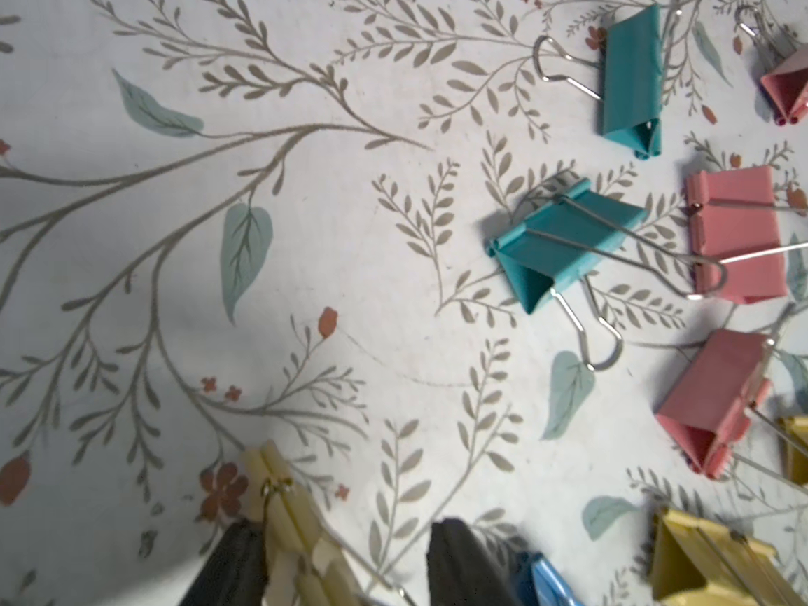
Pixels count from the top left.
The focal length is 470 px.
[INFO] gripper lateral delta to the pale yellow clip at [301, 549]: left: 7 mm
